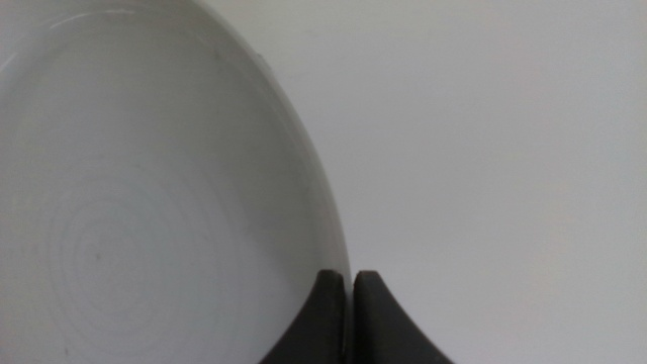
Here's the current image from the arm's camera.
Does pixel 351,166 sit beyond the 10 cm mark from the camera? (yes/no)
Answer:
yes
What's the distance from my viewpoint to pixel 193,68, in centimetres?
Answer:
about 14.3 cm
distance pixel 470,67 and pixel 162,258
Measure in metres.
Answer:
about 0.137 m
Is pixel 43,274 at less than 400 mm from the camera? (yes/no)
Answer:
yes
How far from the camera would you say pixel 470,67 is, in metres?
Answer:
about 0.183 m
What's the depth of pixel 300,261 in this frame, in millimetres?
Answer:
about 148 mm
